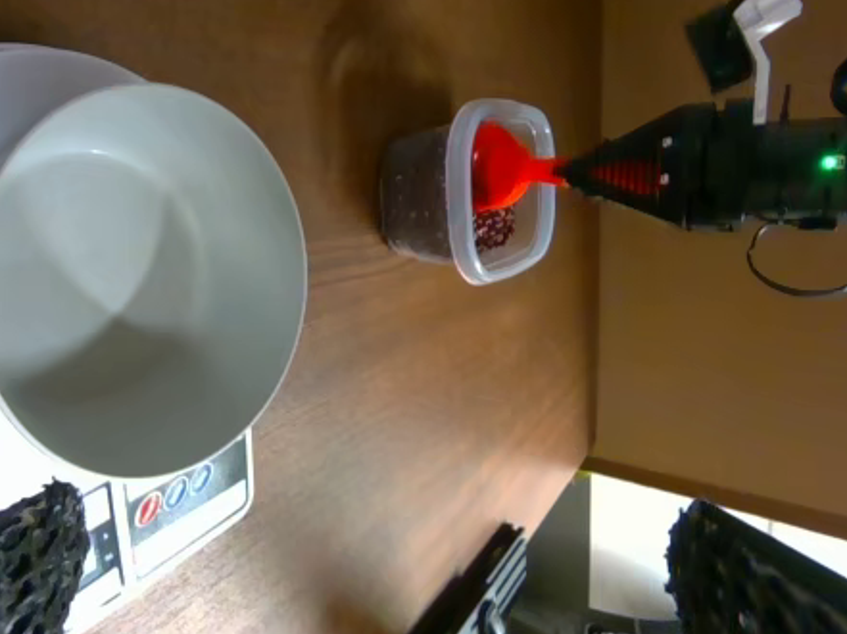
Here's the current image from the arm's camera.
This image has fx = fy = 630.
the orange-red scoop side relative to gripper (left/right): right
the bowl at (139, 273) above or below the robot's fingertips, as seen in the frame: above
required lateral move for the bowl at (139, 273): left
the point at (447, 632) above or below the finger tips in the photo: below
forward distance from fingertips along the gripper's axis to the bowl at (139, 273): 14.1cm
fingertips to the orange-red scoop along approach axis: 36.2cm
